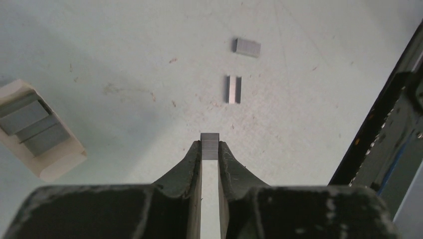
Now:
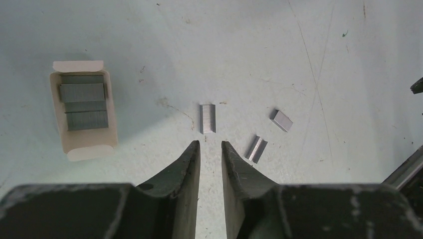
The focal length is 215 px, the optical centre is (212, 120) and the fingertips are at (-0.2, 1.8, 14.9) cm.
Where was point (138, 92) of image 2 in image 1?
[80, 91]
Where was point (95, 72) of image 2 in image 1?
[18, 93]
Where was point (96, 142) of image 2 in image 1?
[62, 155]
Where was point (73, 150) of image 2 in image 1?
[43, 171]
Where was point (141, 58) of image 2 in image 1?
[61, 57]
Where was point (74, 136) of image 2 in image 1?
[43, 159]
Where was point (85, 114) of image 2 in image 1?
[40, 135]
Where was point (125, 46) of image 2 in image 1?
[39, 53]
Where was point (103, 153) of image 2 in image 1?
[75, 162]
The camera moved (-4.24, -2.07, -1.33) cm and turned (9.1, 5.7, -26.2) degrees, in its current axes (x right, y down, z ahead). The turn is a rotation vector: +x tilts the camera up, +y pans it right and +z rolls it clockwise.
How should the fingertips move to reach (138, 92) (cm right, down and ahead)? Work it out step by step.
In image 1: (80, 91)
Lens distortion: small
Corrected for the turn = (80, 91) rotated by (-9.1, -5.7, 26.2) degrees = (74, 62)
Disparity in x = 74 − 138 = -64 px
Pixels from centre = 74 − 212 = -138 px
Depth = (focal length × move right − pixels from centre × move ahead) / disparity = (215 × (-4.24) − (-138) × (-1.33)) / (-64) = (-911.6 − 183.54) / (-64) = -1095.14 / (-64) = 17.1 cm
Right of the camera = (x − centre x) × depth / focal length = (138 − 212) × 17.1 / 215 = -5.9 cm
Down from the camera = (y − centre y) × depth / focal length = (92 − 120) × 17.1 / 215 = -2.2 cm
Offset = (right, down, depth) − fingertips = (-5.9, -2.2, 17.1) − (-0.2, 1.8, 14.9) = (-5.7, -4.0, 2.2) cm
Is that point where the fingertips would close? no
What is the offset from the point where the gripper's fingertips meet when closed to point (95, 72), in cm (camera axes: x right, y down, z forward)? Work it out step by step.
In image 1: (18, 93)
Lens distortion: small
Corrected for the turn = (18, 93) rotated by (-9.1, -5.7, 26.2) degrees = (12, 33)
Disparity in x = 12 − 95 = -83 px
Pixels from centre = 12 − 212 = -200 px
Depth = (focal length × move right − pixels from centre × move ahead) / disparity = (215 × (-4.24) − (-200) × (-1.33)) / (-83) = (-911.6 − 266) / (-83) = -1177.6 / (-83) = 14.2 cm
Right of the camera = (x − centre x) × depth / focal length = (95 − 212) × 14.2 / 215 = -7.7 cm
Down from the camera = (y − centre y) × depth / focal length = (72 − 120) × 14.2 / 215 = -3.2 cm
Offset = (right, down, depth) − fingertips = (-7.7, -3.2, 14.2) − (-0.2, 1.8, 14.9) = (-7.5, -5.0, -0.7) cm
Is that point where the fingertips would close? no
